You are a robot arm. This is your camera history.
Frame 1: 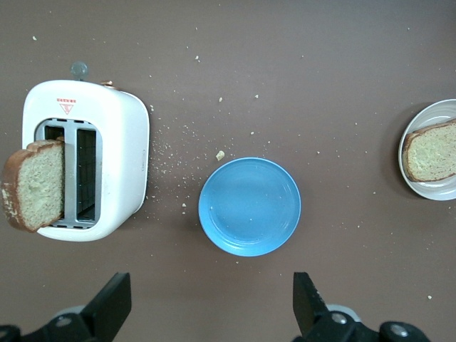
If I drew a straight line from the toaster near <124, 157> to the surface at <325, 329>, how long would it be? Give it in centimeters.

35.4

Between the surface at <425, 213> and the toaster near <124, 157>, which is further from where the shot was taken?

surface at <425, 213>

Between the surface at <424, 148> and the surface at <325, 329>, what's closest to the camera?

surface at <325, 329>

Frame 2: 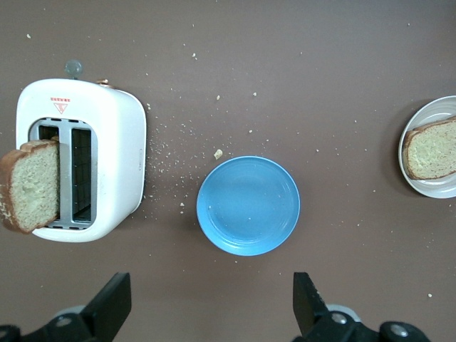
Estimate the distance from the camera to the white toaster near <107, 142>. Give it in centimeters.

36.1

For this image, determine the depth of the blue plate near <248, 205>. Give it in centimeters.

54.6

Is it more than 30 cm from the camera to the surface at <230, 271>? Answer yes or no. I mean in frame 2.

yes

